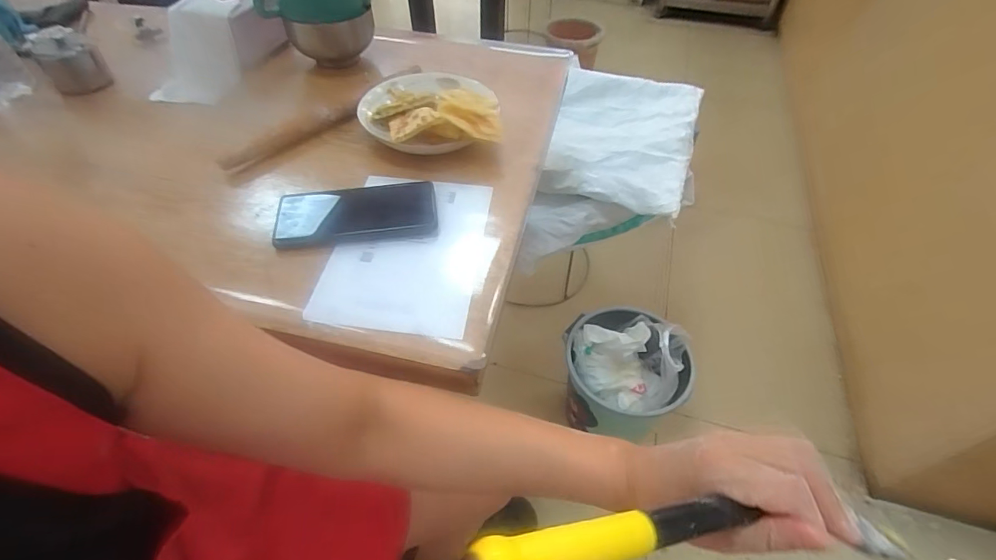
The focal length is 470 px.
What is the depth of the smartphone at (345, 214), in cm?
50.3
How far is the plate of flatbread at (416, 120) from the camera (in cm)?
60.5
